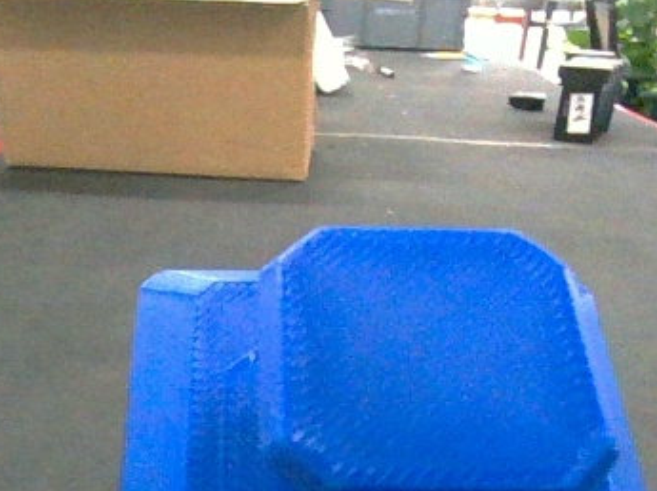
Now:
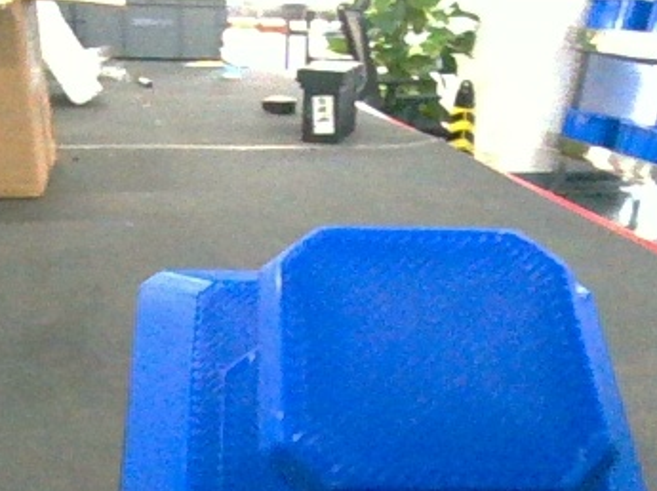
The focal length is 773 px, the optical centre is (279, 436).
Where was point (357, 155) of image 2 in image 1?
[614, 156]
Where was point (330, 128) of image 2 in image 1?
[585, 127]
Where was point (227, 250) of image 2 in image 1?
hidden
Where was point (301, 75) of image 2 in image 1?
[562, 71]
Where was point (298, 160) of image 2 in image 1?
[551, 159]
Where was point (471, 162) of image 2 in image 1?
out of view
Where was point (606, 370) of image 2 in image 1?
on the gripper
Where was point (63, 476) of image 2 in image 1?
hidden
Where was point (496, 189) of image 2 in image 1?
out of view
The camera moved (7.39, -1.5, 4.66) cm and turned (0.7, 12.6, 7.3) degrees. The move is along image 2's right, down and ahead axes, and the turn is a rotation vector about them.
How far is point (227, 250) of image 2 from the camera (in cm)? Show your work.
In image 1: hidden, so can't triangulate
Depth ~ 91.7 cm
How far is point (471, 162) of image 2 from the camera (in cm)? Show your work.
In image 1: out of view, so can't triangulate
Depth ~ 140.2 cm
